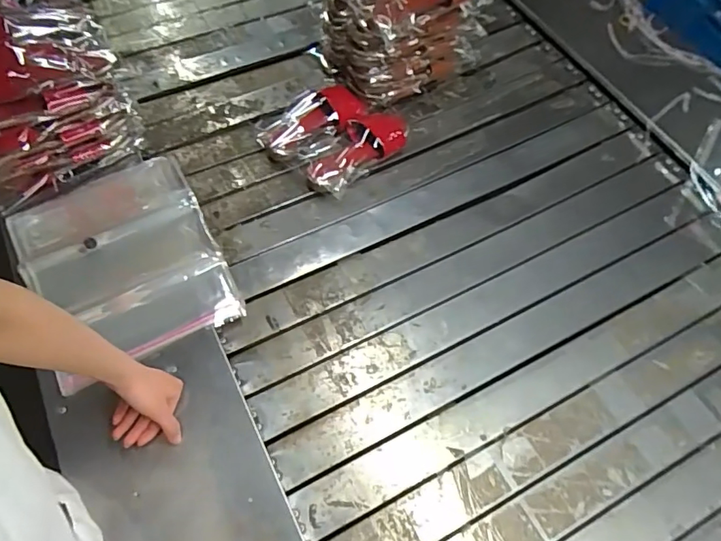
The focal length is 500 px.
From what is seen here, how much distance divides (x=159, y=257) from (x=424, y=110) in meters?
0.558

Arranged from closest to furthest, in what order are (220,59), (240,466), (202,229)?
(240,466)
(202,229)
(220,59)

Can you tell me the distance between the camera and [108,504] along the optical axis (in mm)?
600

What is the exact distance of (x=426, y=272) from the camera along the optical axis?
2.649 ft

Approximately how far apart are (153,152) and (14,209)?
0.777 feet

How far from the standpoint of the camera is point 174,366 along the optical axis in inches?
26.14

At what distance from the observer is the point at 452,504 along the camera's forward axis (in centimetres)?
65.0

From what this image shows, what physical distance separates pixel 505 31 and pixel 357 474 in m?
0.924

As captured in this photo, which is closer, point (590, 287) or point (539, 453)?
point (539, 453)

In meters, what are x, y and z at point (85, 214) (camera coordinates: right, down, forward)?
(-0.444, -0.090, 0.776)

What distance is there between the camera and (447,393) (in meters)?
0.717

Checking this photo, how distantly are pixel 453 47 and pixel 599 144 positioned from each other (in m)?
0.316

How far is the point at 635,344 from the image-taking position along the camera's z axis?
779 millimetres

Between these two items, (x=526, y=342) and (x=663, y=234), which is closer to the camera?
(x=526, y=342)

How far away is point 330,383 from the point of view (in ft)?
2.302

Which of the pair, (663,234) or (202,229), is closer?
(202,229)

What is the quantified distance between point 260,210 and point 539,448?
544mm

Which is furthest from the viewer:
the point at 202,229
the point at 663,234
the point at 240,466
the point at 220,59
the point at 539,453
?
the point at 220,59

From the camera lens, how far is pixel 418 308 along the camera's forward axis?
77.2cm

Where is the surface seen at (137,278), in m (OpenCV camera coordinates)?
(-0.325, 0.011, 0.708)

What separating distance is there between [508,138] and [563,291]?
31.0cm

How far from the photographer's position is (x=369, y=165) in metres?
0.879

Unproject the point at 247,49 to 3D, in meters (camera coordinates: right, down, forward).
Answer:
(-0.230, -0.445, 1.001)
